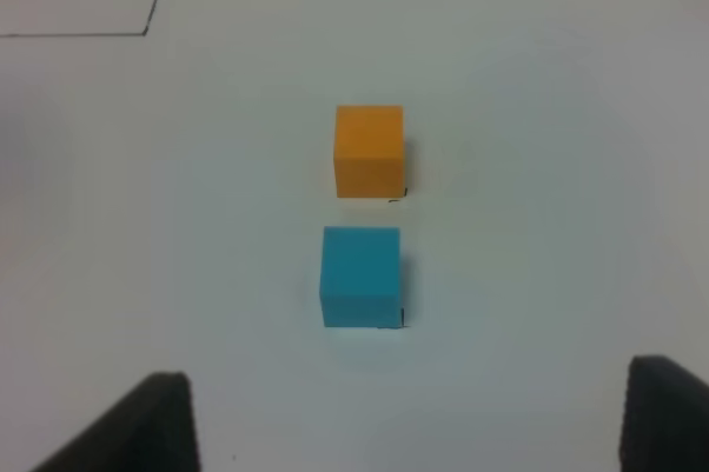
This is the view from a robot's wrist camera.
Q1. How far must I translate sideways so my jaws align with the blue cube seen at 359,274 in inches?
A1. Left by 0.2 inches.

